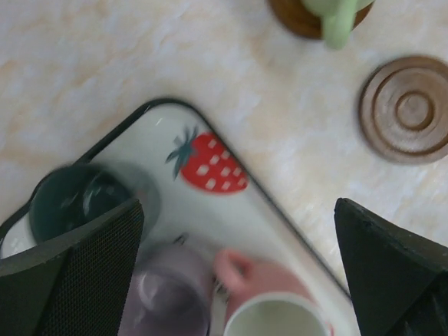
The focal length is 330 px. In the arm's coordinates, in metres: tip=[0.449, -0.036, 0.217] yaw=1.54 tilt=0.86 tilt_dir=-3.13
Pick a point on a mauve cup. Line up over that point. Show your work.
Mauve cup: pixel (166, 314)
Where the gripper would land: (246, 180)
Gap right in the picture ~ -0.082 m
Gap up in the picture ~ -0.138 m
Picture right, in the arm's axes = (cos(yaw), sin(yaw)) = (cos(1.54), sin(1.54)) = (0.031, 1.000)
Picture up, in the arm's axes = (-sin(yaw), cos(yaw)) = (-1.000, 0.031)
Move = gap right * picture right + gap up * picture up = -0.082 * (0.031, 1.000) + (-0.138) * (-1.000, 0.031) = (0.135, -0.086) m
Target = tip + move = (0.449, -0.036) + (0.135, -0.086) = (0.584, -0.122) m
Length of the move = sqrt(0.135**2 + (-0.086)**2) = 0.160 m
Lined up before moving (within 0.02 m)? 0.160 >= 0.02, so no
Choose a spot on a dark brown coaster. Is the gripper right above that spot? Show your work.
Dark brown coaster: pixel (415, 103)
Where the gripper would land: (246, 180)
Gap right in the picture ~ 0.169 m
Gap up in the picture ~ 0.079 m
Picture right, in the arm's axes = (cos(yaw), sin(yaw)) = (cos(1.54), sin(1.54)) = (0.031, 1.000)
Picture up, in the arm's axes = (-sin(yaw), cos(yaw)) = (-1.000, 0.031)
Move = gap right * picture right + gap up * picture up = 0.169 * (0.031, 1.000) + 0.079 * (-1.000, 0.031) = (-0.074, 0.171) m
Target = tip + move = (0.449, -0.036) + (-0.074, 0.171) = (0.375, 0.135) m
Length of the move = sqrt((-0.074)**2 + 0.171**2) = 0.186 m
Lined up (within 0.02 m)? 0.186 >= 0.02, so no
